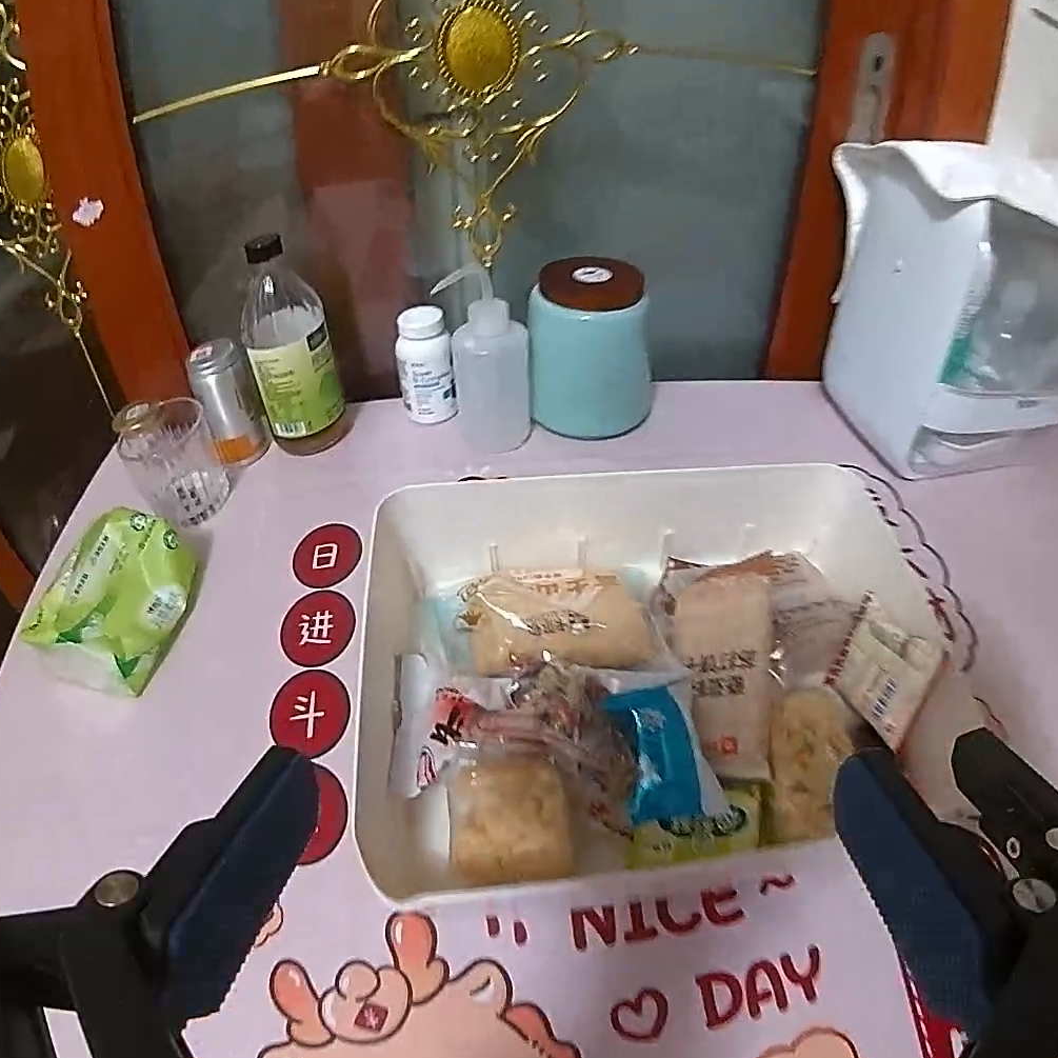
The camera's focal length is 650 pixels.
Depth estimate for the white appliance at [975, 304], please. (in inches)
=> Roughly 16.2in.
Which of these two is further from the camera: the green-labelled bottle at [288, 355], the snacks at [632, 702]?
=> Looks like the green-labelled bottle.
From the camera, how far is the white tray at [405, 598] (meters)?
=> 0.398m, roughly.
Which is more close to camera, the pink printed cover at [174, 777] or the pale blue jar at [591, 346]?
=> The pink printed cover, by the look of it.
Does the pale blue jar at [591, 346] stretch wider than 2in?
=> yes
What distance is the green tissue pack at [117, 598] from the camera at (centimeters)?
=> Somewhere near 38.3cm.
